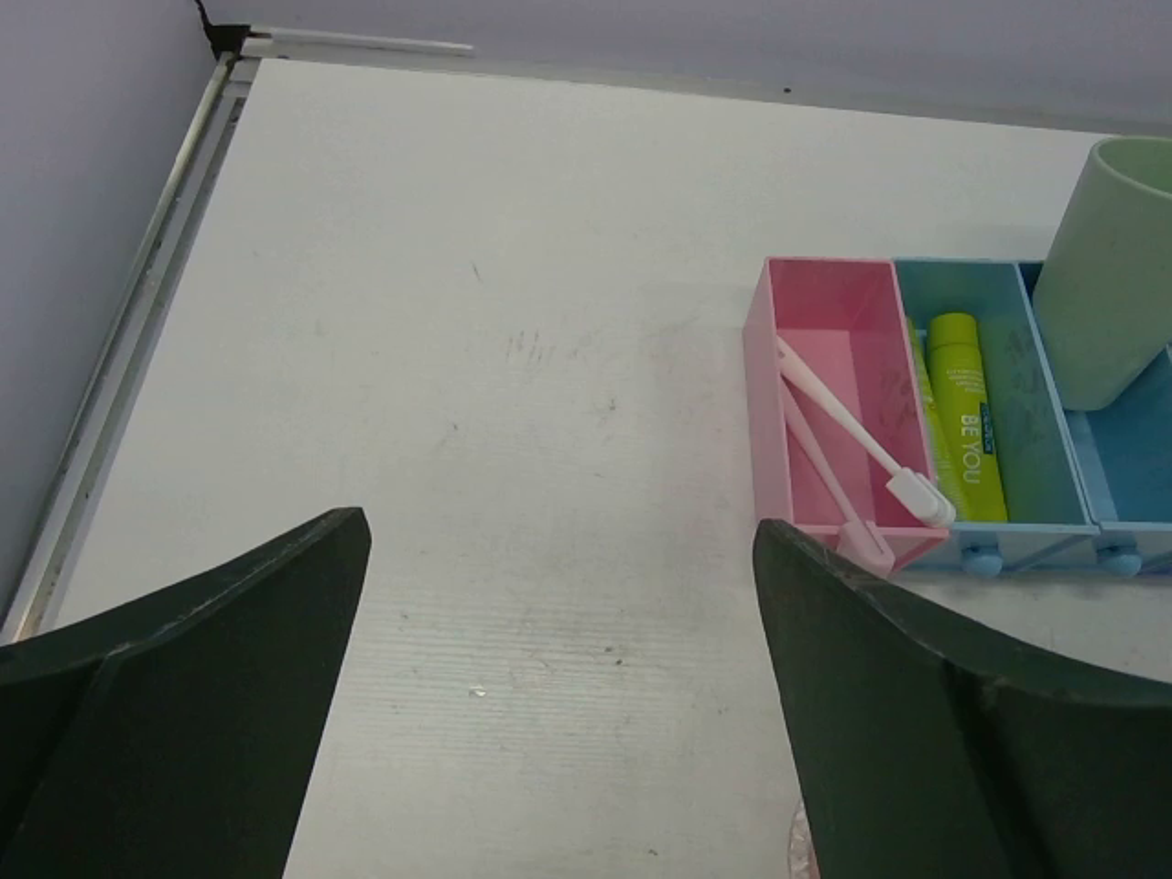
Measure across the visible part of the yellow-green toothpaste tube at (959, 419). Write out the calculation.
True size ≈ 2.7 cm
Endpoints: (940, 422), (987, 415)
Apparent size = √((987 - 940)² + (422 - 415)²) = 48 px
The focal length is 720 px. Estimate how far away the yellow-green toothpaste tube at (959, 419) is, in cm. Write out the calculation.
Distance = focal length × true size / apparent size = 720 × 2.7 / 48 = 40.5 cm
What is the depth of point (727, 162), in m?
0.534
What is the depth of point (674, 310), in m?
0.475
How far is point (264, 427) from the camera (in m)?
0.426
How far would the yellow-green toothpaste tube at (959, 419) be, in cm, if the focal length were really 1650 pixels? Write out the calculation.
Distance = focal length × true size / apparent size = 1650 × 2.7 / 48 = 92.8 cm
